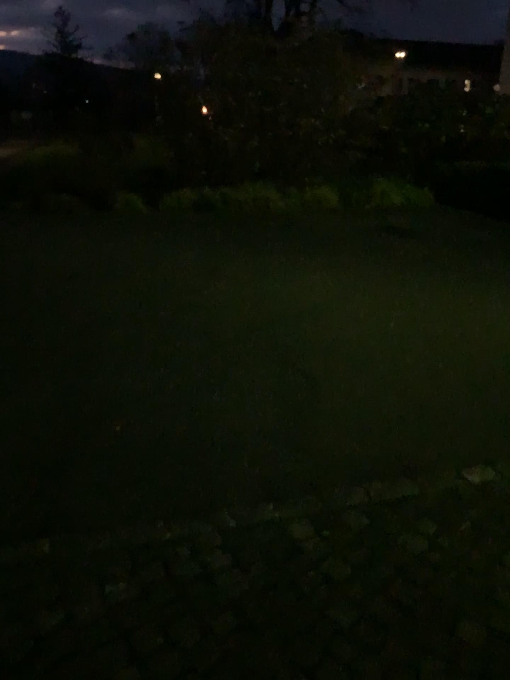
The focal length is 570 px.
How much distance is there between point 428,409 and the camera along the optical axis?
288 centimetres

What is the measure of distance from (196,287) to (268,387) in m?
1.86

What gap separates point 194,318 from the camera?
4.00 meters

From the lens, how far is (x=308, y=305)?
14.1 feet

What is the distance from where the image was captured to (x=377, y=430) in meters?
2.69

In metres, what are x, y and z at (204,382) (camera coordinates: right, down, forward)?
(-0.27, 0.27, 3.11)

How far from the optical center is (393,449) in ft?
8.34

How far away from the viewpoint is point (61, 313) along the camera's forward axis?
4.06 meters

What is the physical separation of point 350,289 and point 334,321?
76 centimetres

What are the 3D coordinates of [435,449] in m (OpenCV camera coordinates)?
(0.81, 0.52, 2.54)

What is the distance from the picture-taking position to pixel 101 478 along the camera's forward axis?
90.6 inches

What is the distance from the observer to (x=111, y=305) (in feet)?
13.9

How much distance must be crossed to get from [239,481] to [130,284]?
2.81 meters

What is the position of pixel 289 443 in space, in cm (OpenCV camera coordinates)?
(16, 50, 257)

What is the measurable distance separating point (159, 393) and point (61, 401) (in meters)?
0.49

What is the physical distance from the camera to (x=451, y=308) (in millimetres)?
4340
